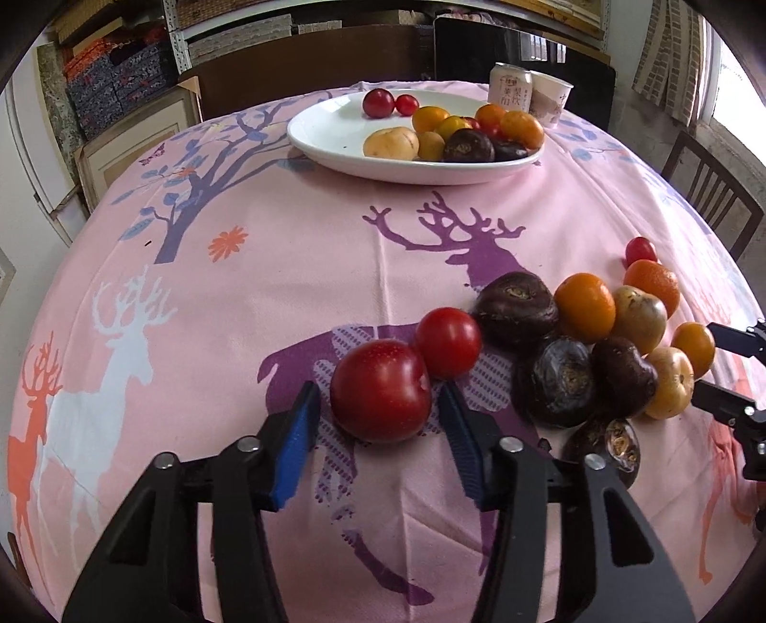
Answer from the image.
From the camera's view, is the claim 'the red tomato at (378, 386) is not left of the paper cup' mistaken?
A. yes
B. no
A
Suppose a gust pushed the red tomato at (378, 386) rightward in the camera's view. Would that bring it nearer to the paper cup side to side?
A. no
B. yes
B
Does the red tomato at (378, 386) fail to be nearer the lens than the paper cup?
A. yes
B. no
B
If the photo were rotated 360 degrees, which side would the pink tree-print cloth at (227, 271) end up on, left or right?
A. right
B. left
B
